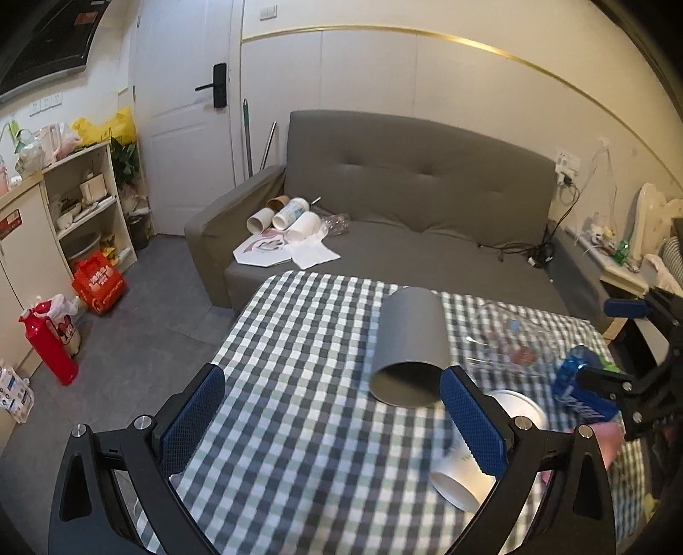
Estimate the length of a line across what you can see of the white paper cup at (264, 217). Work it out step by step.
Actual span ≈ 11.7 cm
Endpoints: (248, 230), (274, 211)
Span in the image = √((274 - 248)² + (230 - 211)²) = 32 px
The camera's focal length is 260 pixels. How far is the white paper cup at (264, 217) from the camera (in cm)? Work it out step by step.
Depth = focal length · actual span / span in the image = 260 · 11.7 / 32 = 95.1 cm
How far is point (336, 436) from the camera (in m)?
0.20
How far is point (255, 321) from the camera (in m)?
0.29
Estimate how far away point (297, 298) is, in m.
0.33
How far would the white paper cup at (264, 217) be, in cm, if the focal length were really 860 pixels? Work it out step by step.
Depth = focal length · actual span / span in the image = 860 · 11.7 / 32 = 314.4 cm
